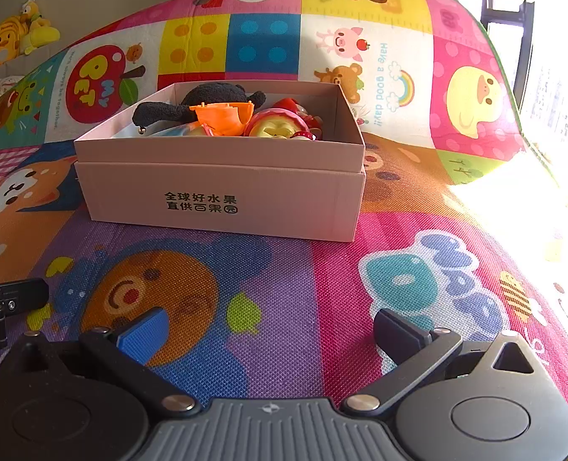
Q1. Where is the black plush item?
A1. It is in the pink box, next to an orange item.

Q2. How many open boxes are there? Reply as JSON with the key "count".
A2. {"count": 1}

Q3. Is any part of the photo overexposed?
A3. Yes, the right side is washed out by bright light.

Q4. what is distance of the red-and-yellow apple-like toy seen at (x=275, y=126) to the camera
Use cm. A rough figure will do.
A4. 23

